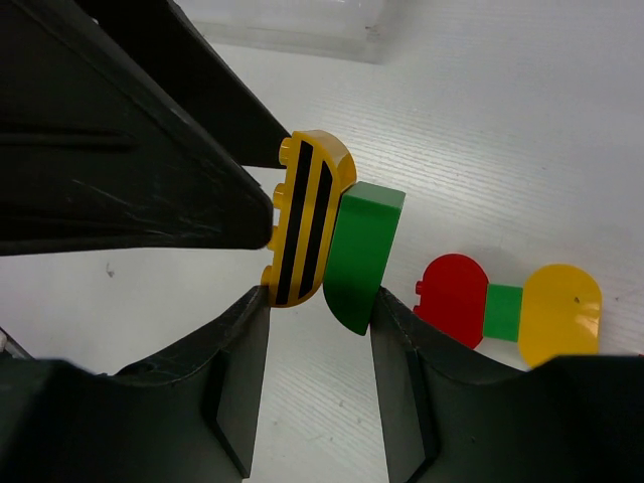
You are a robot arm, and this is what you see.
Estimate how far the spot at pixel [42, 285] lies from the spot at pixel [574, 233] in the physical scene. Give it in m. 0.551 m
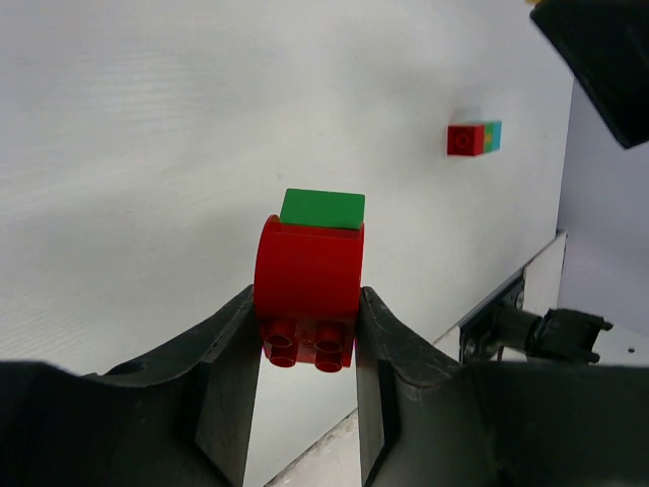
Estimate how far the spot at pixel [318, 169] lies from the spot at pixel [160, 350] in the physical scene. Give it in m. 0.239 m
